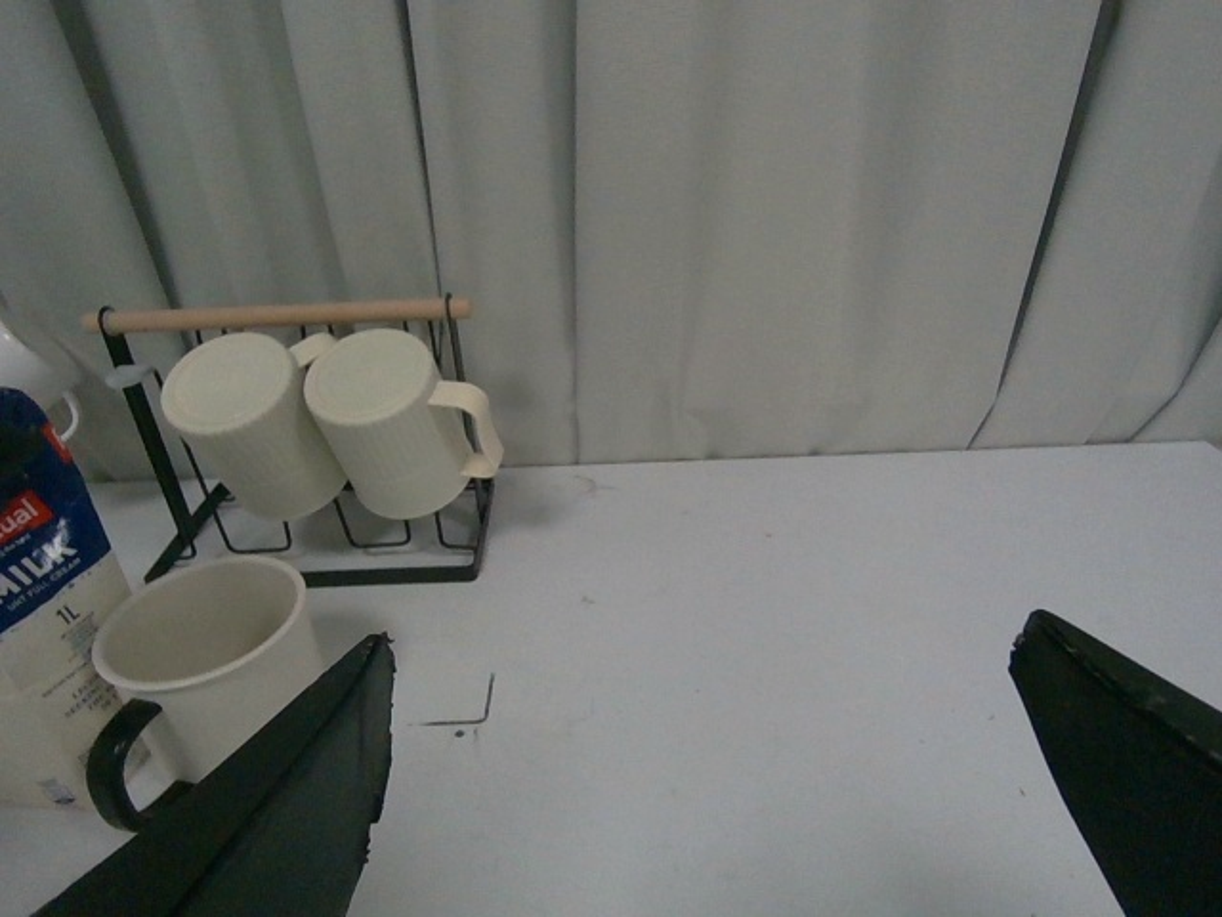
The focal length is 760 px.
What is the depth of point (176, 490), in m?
0.526
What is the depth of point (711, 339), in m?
0.571
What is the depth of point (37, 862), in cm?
35.2
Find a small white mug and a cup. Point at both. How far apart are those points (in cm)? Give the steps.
Small white mug: pixel (214, 644), depth ≈ 40.4 cm
Cup: pixel (388, 415), depth ≈ 41.4 cm
Gap across the image ≈ 15.3 cm
Depth gap = 41.4 − 40.4 = 1.0 cm
Distance = √(gap across the image² + depth gap²) = √(15.3² + 1.0²) = 15.3 cm
